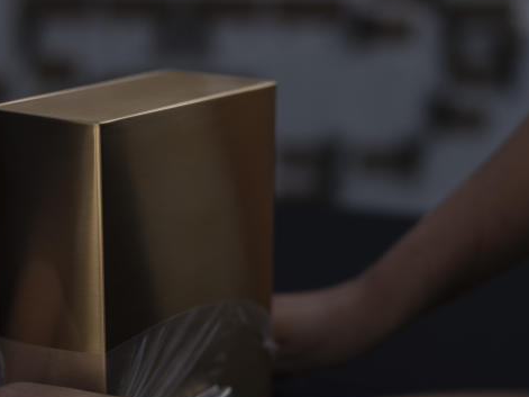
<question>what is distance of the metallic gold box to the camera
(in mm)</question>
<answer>The estimated depth of the metallic gold box from the camera is 863 millimetres.</answer>
